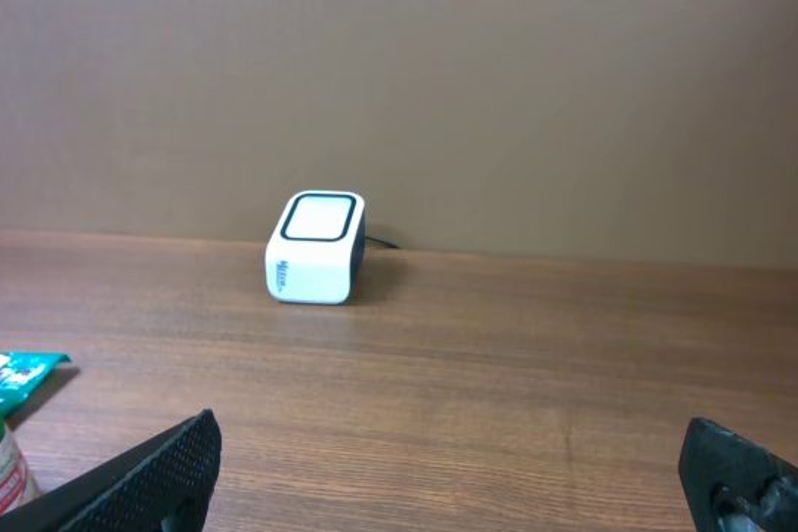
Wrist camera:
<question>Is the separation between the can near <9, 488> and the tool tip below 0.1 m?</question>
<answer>no</answer>
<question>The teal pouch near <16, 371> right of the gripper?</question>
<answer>no</answer>
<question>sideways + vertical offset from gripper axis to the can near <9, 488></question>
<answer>left by 0.227 m / down by 0.135 m</answer>
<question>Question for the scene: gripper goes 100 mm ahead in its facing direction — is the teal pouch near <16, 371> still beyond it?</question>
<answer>yes</answer>
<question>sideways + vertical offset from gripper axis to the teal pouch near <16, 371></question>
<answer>left by 0.339 m / down by 0.158 m</answer>
